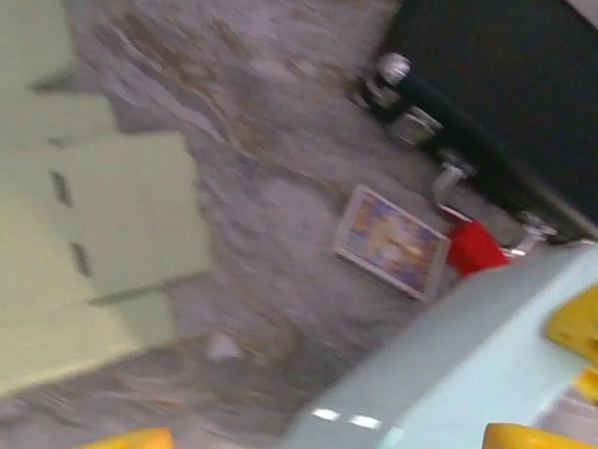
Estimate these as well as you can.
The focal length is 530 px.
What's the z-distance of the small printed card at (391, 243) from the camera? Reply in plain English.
410 millimeters from the camera.
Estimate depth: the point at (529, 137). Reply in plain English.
Somewhere near 435 millimeters.
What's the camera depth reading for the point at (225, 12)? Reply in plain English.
Approximately 426 millimeters.
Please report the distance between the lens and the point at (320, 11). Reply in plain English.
Roughly 464 millimeters.
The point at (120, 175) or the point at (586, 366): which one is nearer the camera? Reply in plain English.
The point at (586, 366) is closer.
